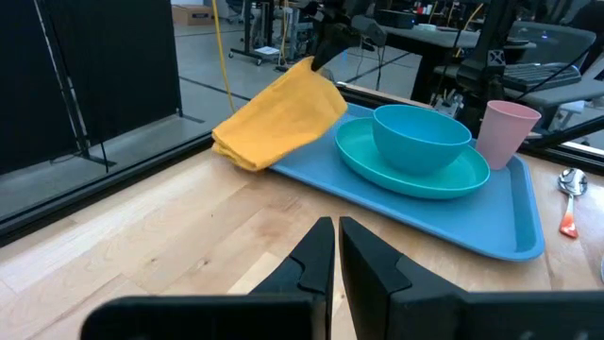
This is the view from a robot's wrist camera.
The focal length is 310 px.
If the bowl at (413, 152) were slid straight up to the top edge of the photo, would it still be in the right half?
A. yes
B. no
A
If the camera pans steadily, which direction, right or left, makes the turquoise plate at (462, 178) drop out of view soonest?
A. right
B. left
B
